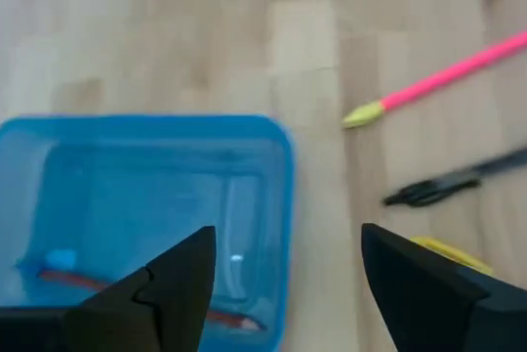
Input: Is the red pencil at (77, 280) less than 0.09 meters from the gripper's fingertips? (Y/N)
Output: N
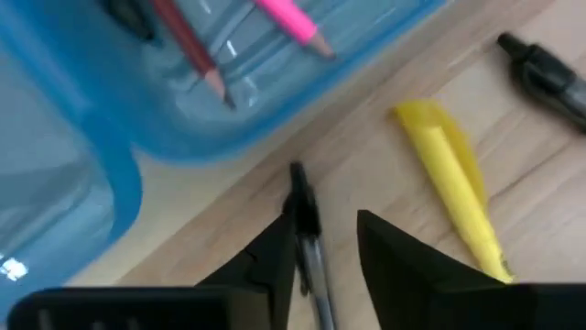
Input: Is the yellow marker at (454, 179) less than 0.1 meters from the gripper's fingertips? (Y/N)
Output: Y
